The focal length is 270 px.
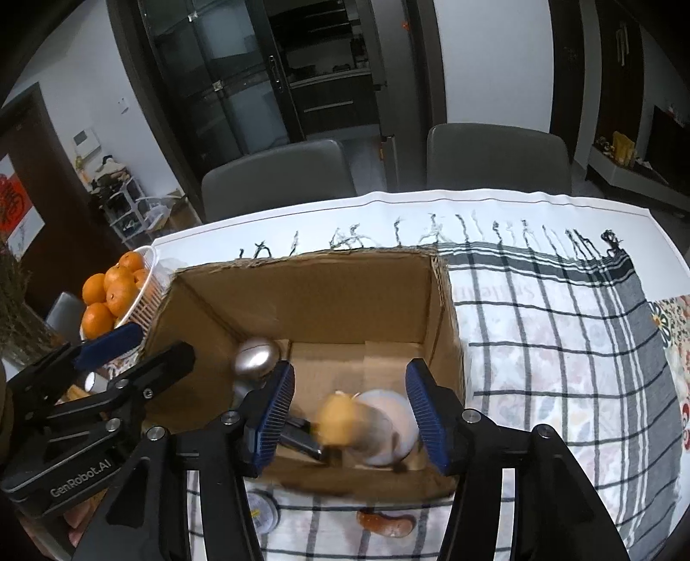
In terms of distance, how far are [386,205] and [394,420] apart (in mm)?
371

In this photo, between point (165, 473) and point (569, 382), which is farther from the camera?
point (569, 382)

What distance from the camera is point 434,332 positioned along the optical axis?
20.0 centimetres

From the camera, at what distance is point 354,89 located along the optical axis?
2.300 metres

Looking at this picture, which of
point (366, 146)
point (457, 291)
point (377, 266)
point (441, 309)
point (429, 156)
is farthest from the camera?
point (366, 146)

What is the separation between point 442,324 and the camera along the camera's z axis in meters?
0.164

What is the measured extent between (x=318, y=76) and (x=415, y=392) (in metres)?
3.288

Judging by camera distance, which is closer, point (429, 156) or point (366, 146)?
point (429, 156)

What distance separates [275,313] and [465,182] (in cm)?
45.2

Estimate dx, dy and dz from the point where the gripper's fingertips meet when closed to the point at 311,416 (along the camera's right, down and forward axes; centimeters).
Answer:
(-4.0, 8.8, 12.8)

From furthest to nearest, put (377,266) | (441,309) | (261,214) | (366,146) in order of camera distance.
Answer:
(366,146) → (261,214) → (377,266) → (441,309)

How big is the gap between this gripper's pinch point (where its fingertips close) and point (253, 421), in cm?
6.4

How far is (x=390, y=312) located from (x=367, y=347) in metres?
0.065

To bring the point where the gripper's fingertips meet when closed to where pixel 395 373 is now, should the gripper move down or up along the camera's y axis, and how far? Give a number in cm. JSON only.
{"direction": "down", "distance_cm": 4.2}

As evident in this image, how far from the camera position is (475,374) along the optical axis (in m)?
0.254

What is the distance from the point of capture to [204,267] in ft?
0.706

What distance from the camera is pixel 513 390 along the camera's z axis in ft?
0.761

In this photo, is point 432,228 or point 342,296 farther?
point 432,228

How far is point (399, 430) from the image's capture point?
20.4 centimetres

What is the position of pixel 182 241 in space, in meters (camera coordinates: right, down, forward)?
(-0.411, -0.138, 0.555)

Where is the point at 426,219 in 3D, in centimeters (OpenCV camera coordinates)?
(13.0, -13.1, 41.9)

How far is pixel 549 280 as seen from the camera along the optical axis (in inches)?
11.81

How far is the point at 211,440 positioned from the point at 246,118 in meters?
1.535

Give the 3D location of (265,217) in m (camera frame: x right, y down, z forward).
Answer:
(-0.175, -0.166, 0.520)

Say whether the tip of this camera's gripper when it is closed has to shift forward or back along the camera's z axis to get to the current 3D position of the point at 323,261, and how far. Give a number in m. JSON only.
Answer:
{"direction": "forward", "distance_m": 0.064}

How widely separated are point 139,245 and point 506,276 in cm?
200.7

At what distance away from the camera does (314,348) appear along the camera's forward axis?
1.000 ft
